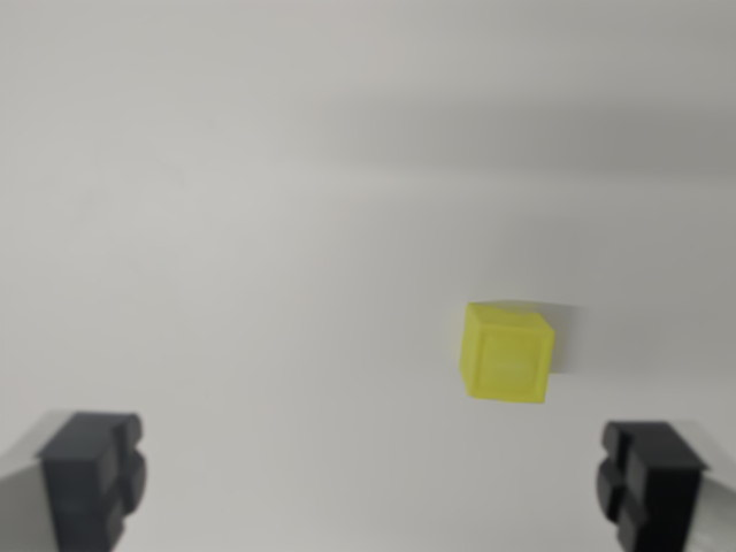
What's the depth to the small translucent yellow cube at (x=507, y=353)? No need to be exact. 41 centimeters
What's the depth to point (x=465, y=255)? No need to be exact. 44 centimeters
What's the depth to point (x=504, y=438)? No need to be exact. 48 centimeters
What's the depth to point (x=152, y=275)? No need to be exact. 45 centimeters
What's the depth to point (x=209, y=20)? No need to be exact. 41 centimeters
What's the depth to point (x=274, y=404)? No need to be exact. 47 centimeters
